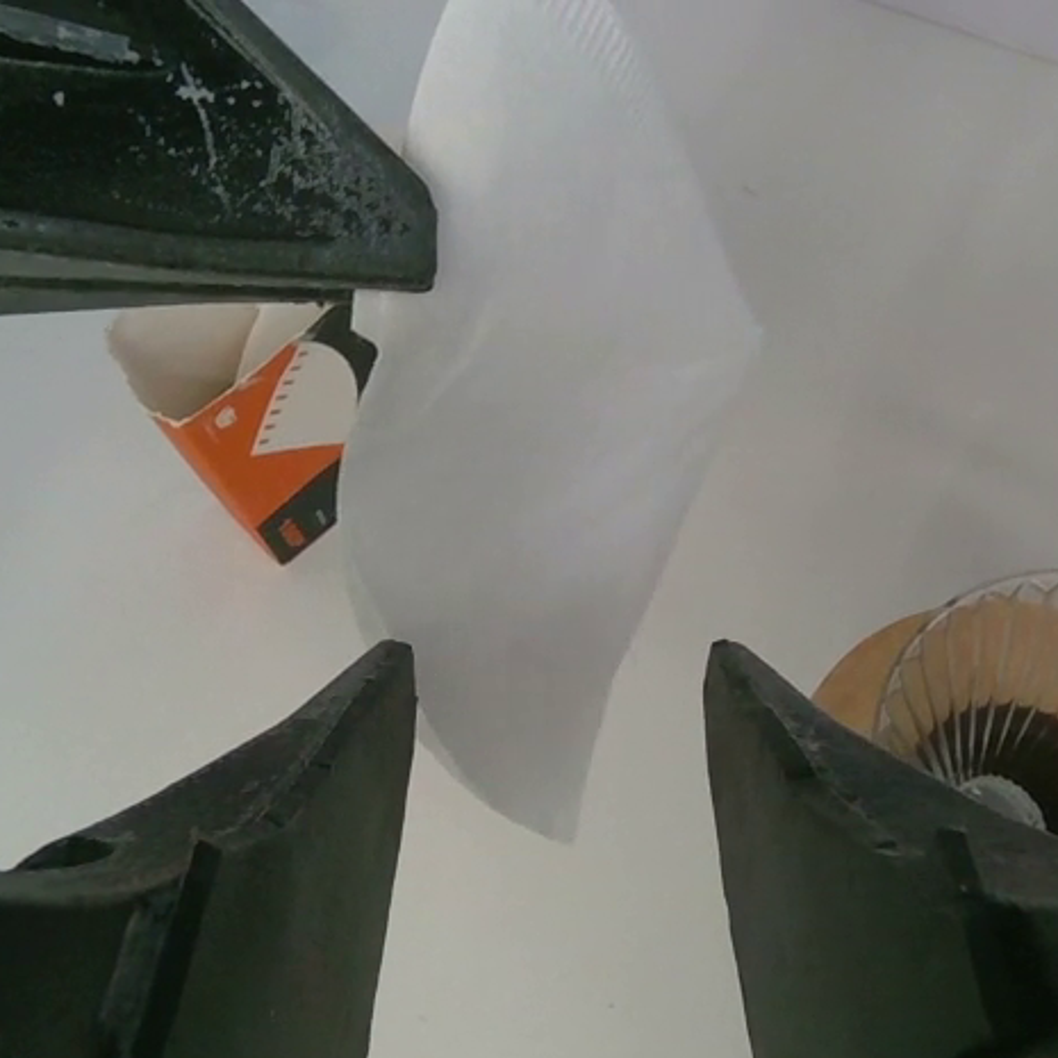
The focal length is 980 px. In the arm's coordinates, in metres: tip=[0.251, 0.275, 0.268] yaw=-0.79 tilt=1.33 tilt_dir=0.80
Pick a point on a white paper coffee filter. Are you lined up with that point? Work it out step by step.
White paper coffee filter: at (565, 362)
Going straight down, the gripper lands at: (562, 670)
Offset right in the picture ≈ 0.003 m
Offset up in the picture ≈ 0.033 m
Picture right, in the arm's axes = (cos(yaw), sin(yaw)) = (cos(-0.79), sin(-0.79)) = (0.704, -0.710)
Picture up, in the arm's axes = (-sin(yaw), cos(yaw)) = (0.710, 0.704)
Move = offset right × picture right + offset up × picture up = 0.003 × (0.704, -0.710) + 0.033 × (0.710, 0.704) = (0.026, 0.021) m
New position = tip + move = (0.251, 0.275) + (0.026, 0.021) = (0.277, 0.296) m
Length of the move = √(0.026² + 0.021²) = 0.033 m
Lined up (within 0.02 m)? 0.033 ≥ 0.02, so no
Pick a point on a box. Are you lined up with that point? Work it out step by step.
Box: at (251, 374)
Going straight down, the gripper lands at: (562, 670)
Offset right in the picture ≈ -0.122 m
Offset up in the picture ≈ 0.159 m
Picture right, in the arm's axes = (cos(yaw), sin(yaw)) = (cos(-0.79), sin(-0.79)) = (0.704, -0.710)
Picture up, in the arm's axes = (-sin(yaw), cos(yaw)) = (0.710, 0.704)
Move = offset right × picture right + offset up × picture up = -0.122 × (0.704, -0.710) + 0.159 × (0.710, 0.704) = (0.027, 0.199) m
New position = tip + move = (0.251, 0.275) + (0.027, 0.199) = (0.278, 0.474) m
Length of the move = √(0.027² + 0.199²) = 0.201 m
Lined up (within 0.02 m)? 0.201 ≥ 0.02, so no
